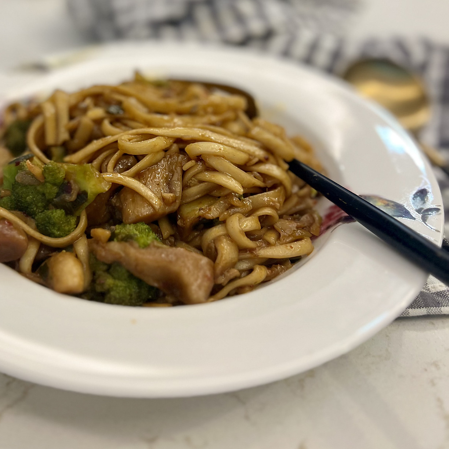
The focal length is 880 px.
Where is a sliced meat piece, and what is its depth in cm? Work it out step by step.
Pixel: (162, 268)
Opposite edges: (88, 241), (212, 285)
Span in pixels = √((212 - 88)² + (285 - 241)²) = 132 px
Actual span ≈ 5.7 cm
Distance = focal length × actual span / span in pixels = 880 × 5.7 / 132 = 38.0 cm
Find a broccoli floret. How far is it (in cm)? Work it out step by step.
Pixel: (123, 286)
Opposite edges: (94, 277), (156, 297)
Span in pixels = √((156 - 94)² + (297 - 277)²) = 65 px
Actual span ≈ 2.8 cm
Distance = focal length × actual span / span in pixels = 880 × 2.8 / 65 = 37.9 cm
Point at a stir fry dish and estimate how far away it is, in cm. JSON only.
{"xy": [141, 192], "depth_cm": 41.0}
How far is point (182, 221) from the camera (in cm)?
42.7
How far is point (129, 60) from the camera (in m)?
0.55
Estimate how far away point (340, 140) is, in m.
0.46
